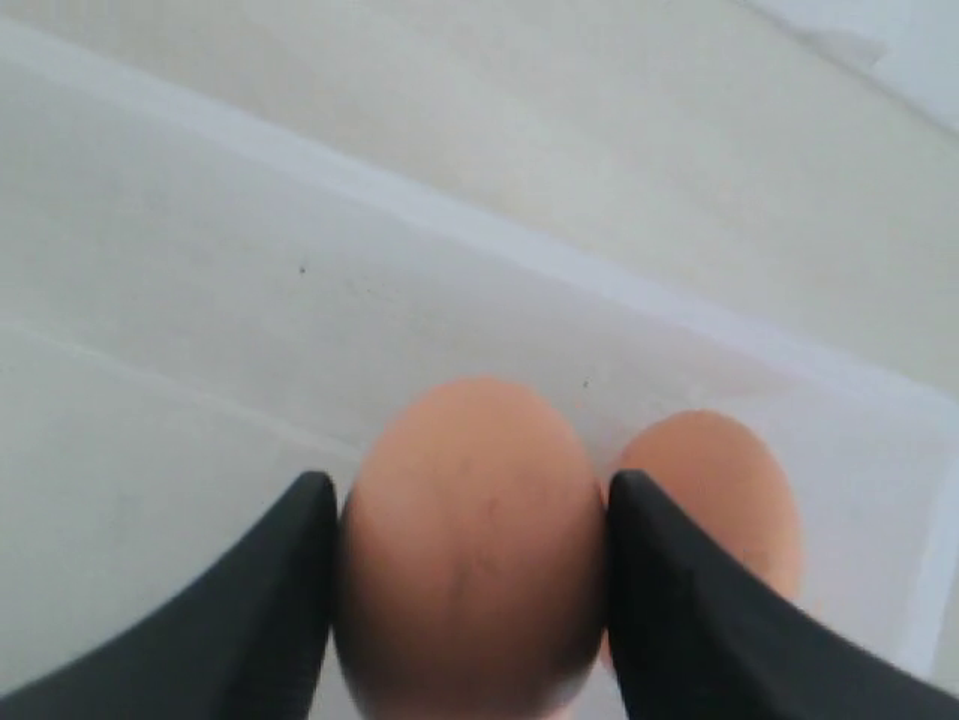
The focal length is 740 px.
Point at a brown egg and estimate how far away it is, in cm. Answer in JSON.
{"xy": [471, 608], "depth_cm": 9.0}
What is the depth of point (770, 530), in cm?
13.2
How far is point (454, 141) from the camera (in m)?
0.187
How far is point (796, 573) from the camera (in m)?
0.135
